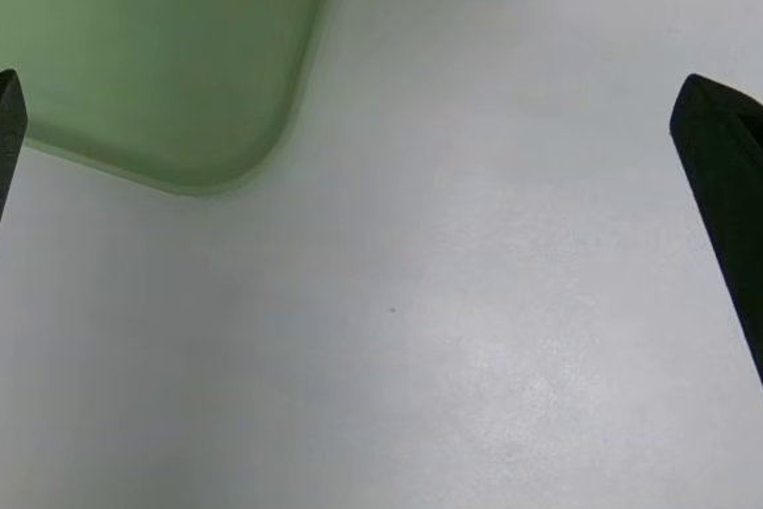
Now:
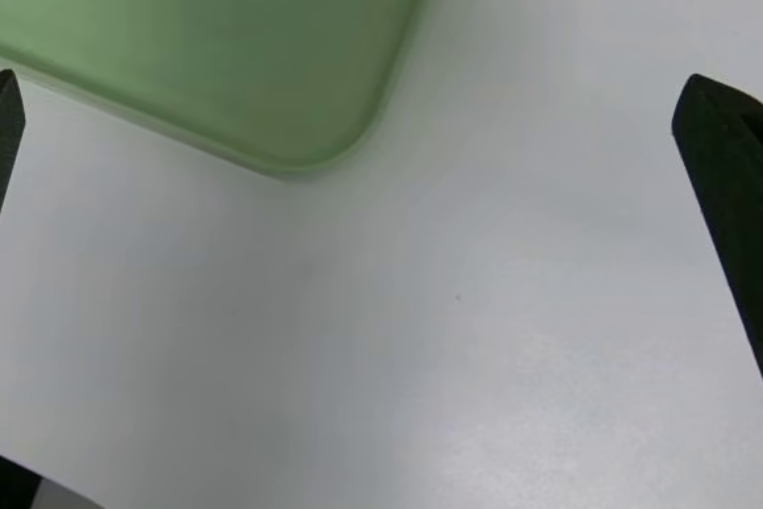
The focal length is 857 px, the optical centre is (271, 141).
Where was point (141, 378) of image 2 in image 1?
[67, 416]
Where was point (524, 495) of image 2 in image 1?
[481, 506]
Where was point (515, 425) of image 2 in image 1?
[467, 436]
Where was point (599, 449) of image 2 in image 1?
[557, 453]
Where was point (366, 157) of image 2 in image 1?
[284, 162]
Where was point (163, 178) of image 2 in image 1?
[65, 202]
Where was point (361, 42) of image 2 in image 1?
[267, 34]
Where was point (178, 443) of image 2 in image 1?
[114, 480]
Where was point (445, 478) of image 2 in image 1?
[397, 495]
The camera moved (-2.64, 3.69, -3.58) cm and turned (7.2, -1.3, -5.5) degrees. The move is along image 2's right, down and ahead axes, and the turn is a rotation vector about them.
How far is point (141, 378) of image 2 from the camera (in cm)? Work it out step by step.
In image 1: (67, 416)
Lens distortion: small
Corrected for the turn = (67, 416) rotated by (-7.2, 1.3, 5.5) degrees = (46, 517)
Disparity in y = 517 - 378 = 139 px
Pixels from centre = 517 - 141 = 376 px
Depth = (focal length * move down - pixels from centre * move ahead) / disparity = (857 * 3.69 - 376 * (-3.58)) / 139 = (3162.33 - (-1346.08)) / 139 = 4508.41 / 139 = 32.4 cm
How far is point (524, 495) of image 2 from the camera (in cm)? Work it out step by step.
In image 1: (481, 506)
Lens distortion: small
Corrected for the turn = (481, 506) rotated by (-7.2, 1.3, 5.5) degrees = (472, 665)
Disparity in y = 665 - 495 = 170 px
Pixels from centre = 665 - 141 = 524 px
Depth = (focal length * move down - pixels from centre * move ahead) / disparity = (857 * 3.69 - 524 * (-3.58)) / 170 = (3162.33 - (-1875.92)) / 170 = 5038.25 / 170 = 29.6 cm
